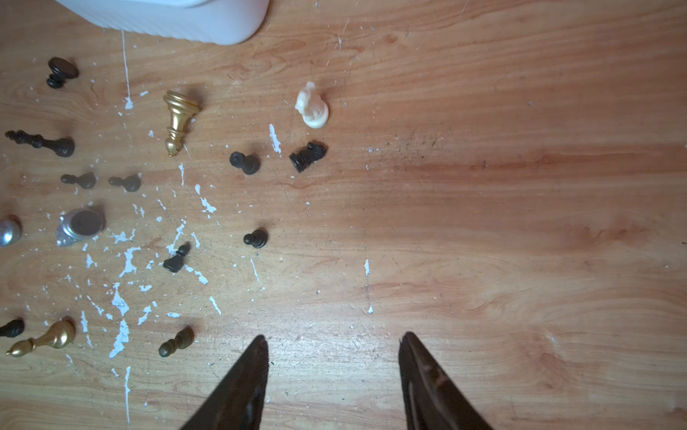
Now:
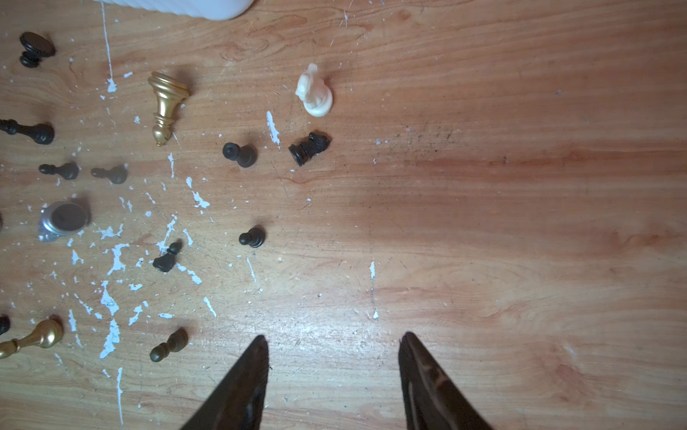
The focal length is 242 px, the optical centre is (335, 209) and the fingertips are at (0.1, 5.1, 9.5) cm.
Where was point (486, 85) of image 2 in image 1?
[465, 98]
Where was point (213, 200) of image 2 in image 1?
[219, 205]
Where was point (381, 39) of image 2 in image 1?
[371, 59]
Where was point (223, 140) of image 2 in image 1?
[230, 150]
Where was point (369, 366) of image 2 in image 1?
[365, 358]
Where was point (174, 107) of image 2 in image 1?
[186, 122]
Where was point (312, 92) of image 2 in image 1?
[309, 106]
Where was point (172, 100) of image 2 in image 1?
[184, 115]
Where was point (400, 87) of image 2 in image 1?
[389, 101]
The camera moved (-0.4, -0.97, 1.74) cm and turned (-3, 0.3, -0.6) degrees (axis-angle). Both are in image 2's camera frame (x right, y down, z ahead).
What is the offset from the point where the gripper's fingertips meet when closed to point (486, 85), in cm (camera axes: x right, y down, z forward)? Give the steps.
In image 1: (465, 98)
Lens distortion: small
Without the rotation = (465, 98) rotated by (3, -0.3, 0.6) degrees = (468, 84)
Disparity in x = 468 − 486 = -18 px
Pixels from centre = 468 − 335 = 133 px
Depth = (focal length × move right − pixels from centre × move ahead) / disparity = (242 × (-0.4) − 133 × 1.74) / (-18) = (-96.8 − 231.42) / (-18) = -328.22 / (-18) = 18.2 cm
Right of the camera ≈ 11.4 cm
Down from the camera ≈ -8.7 cm
From the fingertips = (right, down, depth) − fingertips = (11.4, -8.7, 18.2) − (0.1, 5.1, 9.5) = (11.3, -13.8, 8.7) cm
If I closed now, would that point be between the fingertips? no
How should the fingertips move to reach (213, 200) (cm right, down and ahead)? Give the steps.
In image 1: (219, 205)
Lens distortion: small
Without the rotation = (219, 205) rotated by (3, -0.3, 0.6) degrees = (217, 191)
Disparity in y = 191 − 200 = -9 px, too small to triangulate
Depth ≈ 21.8 cm
Right of the camera = (x − centre x) × depth / focal length = (213 − 335) × 21.8 / 242 = -11.0 cm
Down from the camera = (y − centre y) × depth / focal length = (200 − 209) × 21.8 / 242 = -0.8 cm
From the fingertips = (right, down, depth) − fingertips = (-11.0, -0.8, 21.8) − (0.1, 5.1, 9.5) = (-11.1, -5.9, 12.3) cm
If I closed now, would that point be between the fingertips? no
